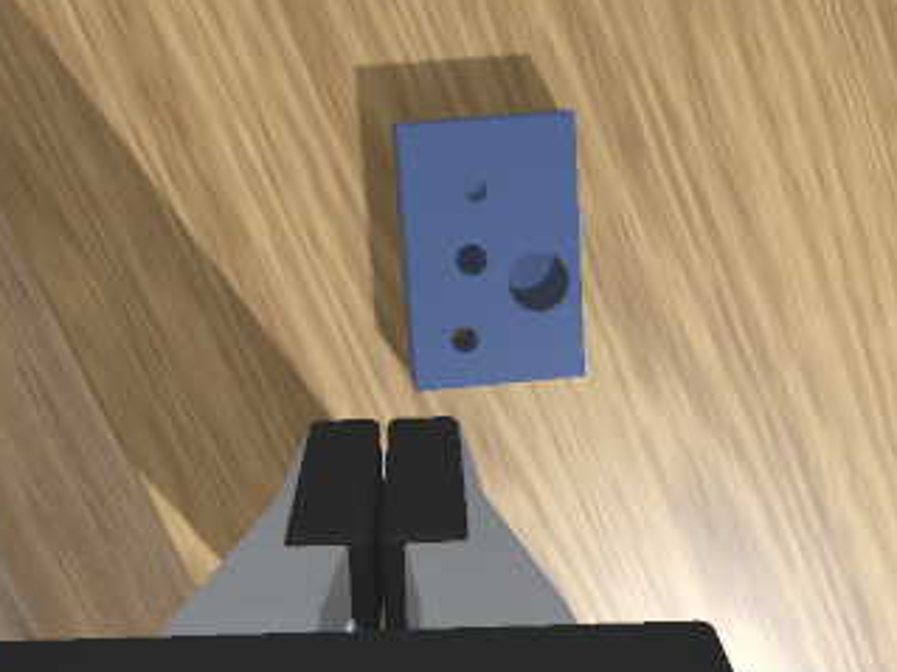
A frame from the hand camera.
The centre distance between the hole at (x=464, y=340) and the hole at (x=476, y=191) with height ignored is 6 cm.
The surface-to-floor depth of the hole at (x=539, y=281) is 1 cm.
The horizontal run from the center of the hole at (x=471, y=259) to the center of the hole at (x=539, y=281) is 3 cm.
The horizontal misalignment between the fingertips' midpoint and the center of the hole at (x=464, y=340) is 7 cm.
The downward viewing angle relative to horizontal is 76°.
